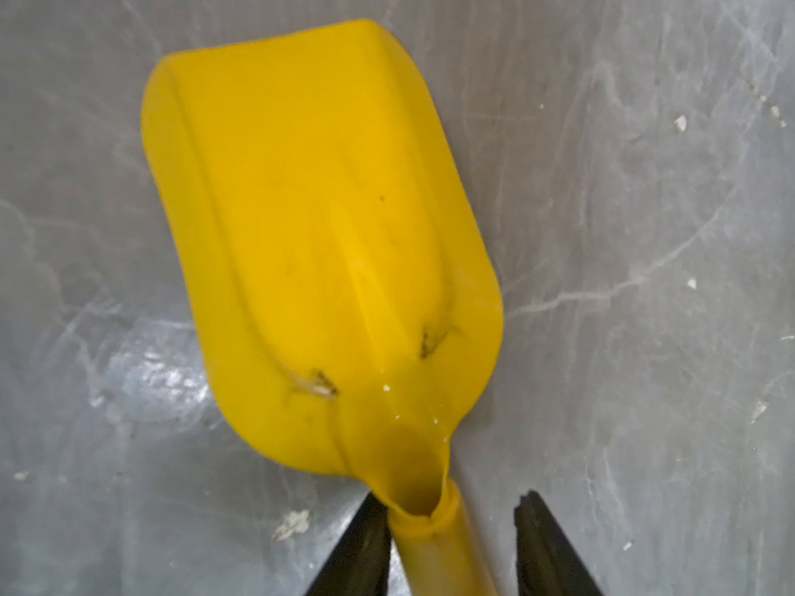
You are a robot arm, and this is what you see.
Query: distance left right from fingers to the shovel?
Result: 2.0 cm to the left.
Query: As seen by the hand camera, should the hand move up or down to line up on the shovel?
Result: Up.
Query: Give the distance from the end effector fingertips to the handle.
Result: 1.6 cm.
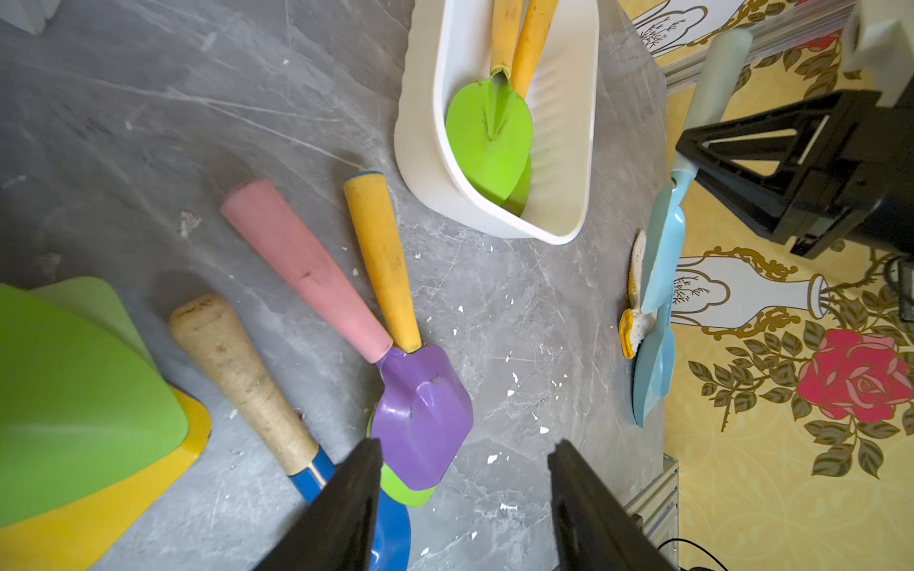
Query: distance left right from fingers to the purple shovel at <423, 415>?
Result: 2.0 cm to the left.
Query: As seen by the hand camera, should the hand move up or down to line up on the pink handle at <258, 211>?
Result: Up.
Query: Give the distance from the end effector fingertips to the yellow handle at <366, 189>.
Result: 13.8 cm.
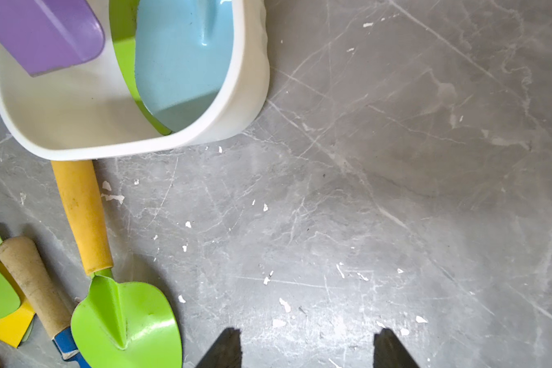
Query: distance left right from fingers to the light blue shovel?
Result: 7.8 cm to the left.
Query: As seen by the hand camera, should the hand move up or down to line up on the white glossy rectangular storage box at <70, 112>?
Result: Up.
